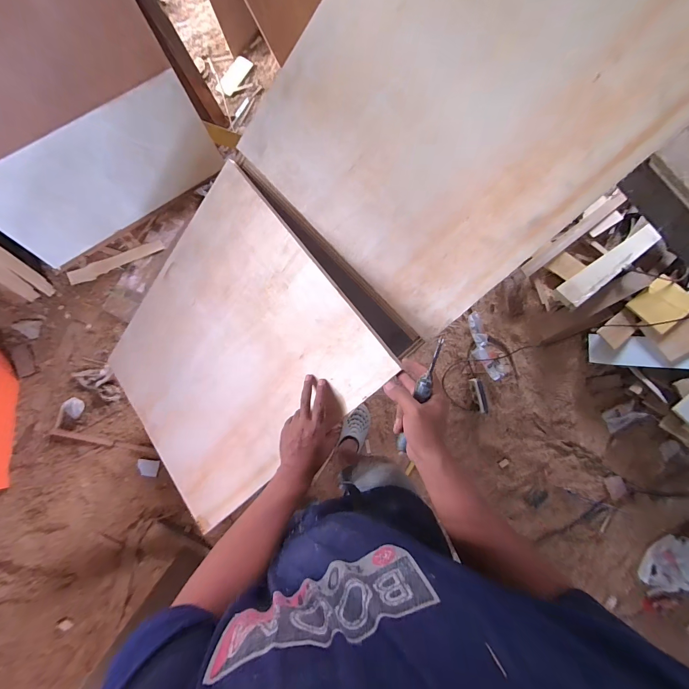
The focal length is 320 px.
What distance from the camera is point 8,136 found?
1101 mm

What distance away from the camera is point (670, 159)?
90.0 cm

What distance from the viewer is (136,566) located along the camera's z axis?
1398 millimetres

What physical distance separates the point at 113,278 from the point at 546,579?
1.774 m

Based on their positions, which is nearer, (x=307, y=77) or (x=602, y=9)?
(x=602, y=9)

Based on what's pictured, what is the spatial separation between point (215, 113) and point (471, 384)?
5.788 ft

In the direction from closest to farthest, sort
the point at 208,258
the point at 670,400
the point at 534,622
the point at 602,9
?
the point at 534,622 → the point at 602,9 → the point at 208,258 → the point at 670,400

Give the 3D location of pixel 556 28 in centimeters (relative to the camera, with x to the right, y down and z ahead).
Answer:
(32.8, -48.9, 49.2)

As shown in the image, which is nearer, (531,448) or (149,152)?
(149,152)

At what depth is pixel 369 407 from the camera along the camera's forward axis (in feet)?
4.913

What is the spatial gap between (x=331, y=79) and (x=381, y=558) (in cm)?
77.8

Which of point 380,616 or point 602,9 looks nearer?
point 380,616

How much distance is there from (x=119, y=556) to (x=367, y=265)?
1.641 metres

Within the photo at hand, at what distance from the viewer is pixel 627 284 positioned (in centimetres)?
162.3

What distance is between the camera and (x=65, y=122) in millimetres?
1156

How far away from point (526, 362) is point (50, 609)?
94.65 inches

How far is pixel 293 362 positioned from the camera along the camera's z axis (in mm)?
657

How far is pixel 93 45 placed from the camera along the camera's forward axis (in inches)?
42.22

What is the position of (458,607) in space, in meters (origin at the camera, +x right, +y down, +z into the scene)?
(0.093, 0.214, 0.259)

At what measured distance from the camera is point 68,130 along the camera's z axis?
3.836 feet

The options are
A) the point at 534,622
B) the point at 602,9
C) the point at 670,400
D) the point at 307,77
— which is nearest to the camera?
the point at 534,622

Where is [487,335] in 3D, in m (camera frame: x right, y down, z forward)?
(0.741, -0.048, 1.649)

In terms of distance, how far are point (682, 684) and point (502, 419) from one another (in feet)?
4.967
